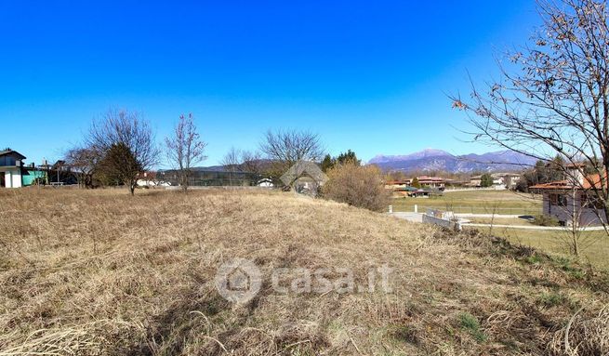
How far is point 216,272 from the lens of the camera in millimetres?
3809

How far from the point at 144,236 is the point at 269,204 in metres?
6.62

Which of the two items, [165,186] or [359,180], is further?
[165,186]

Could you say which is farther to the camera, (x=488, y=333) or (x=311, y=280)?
(x=311, y=280)

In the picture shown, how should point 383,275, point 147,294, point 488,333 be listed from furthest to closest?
point 383,275, point 147,294, point 488,333

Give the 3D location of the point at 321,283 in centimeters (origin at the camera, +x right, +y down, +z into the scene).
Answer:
(19, 118, 351)

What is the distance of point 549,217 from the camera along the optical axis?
23781mm

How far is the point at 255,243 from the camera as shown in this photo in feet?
16.8

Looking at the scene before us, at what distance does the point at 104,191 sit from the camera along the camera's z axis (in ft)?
69.0

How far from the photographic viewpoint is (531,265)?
447cm

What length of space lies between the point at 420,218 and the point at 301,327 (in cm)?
2139

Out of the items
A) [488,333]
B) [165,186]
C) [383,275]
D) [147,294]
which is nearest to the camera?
[488,333]

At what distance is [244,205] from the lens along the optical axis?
10.5 metres

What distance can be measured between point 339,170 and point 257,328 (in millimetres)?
18884

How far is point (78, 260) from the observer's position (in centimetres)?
404

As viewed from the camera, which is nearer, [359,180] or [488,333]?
[488,333]

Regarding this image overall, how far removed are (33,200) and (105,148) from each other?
23.5 ft

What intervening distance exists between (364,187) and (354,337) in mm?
17816

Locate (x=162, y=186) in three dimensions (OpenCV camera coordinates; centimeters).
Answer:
(-1594, 94, 3503)

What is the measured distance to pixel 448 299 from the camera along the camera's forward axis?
3127 mm

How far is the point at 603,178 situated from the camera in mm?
2730

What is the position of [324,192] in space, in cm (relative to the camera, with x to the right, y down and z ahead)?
(139, 106, 2222)

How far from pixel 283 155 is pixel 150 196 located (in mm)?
16221
